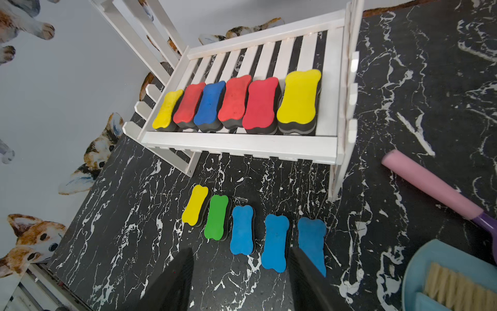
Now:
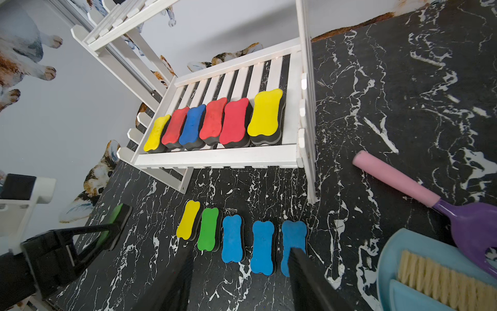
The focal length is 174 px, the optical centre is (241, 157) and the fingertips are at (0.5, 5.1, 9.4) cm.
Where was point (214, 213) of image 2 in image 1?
[223, 201]
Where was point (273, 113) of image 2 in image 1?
[309, 98]
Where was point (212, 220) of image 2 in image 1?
[221, 208]
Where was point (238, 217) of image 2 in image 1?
[249, 208]
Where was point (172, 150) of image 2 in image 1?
[184, 130]
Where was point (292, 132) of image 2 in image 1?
[330, 122]
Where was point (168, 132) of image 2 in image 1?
[181, 109]
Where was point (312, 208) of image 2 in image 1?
[331, 207]
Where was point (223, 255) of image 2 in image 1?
[232, 246]
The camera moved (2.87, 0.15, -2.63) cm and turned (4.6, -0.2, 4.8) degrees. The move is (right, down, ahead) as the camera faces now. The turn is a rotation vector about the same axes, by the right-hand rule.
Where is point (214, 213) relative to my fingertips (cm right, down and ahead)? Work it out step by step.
Match in image 1: (223, 201)
Lens distortion: small
With the camera's turn undone = (223, 201) rotated by (-4.6, 0.2, -4.8) degrees = (228, 218)
Shift in x = 228 - 214 = 14 px
Pixels from centre = 228 - 241 = -13 px
Depth = (focal length · move right - pixels from centre · move ahead) / shift = (174 · 2.87 - (-13) · (-2.63)) / 14 = (499.38 - 34.19) / 14 = 465.19 / 14 = 33.2 cm
Right of the camera ≈ -5.1 cm
Down from the camera ≈ 9.9 cm
From the fingertips = (right, down, depth) - fingertips = (-5.1, 9.9, 33.2) - (0.5, 5.1, 9.4) = (-5.6, 4.8, 23.8) cm
Between the fingers? no
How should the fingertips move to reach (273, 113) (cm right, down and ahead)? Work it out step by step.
Match in image 1: (309, 98)
Lens distortion: small
With the camera's turn undone = (309, 98) rotated by (-4.6, 0.2, -4.8) degrees = (304, 108)
Shift in x = 304 - 273 = 31 px
Pixels from centre = 304 - 241 = 63 px
Depth = (focal length · move right - pixels from centre · move ahead) / shift = (174 · 2.87 - 63 · (-2.63)) / 31 = (499.38 - (-165.69)) / 31 = 665.07 / 31 = 21.5 cm
Right of the camera ≈ 4.0 cm
Down from the camera ≈ -5.1 cm
From the fingertips = (right, down, depth) - fingertips = (4.0, -5.1, 21.5) - (0.5, 5.1, 9.4) = (3.5, -10.2, 12.1) cm
Between the fingers? no
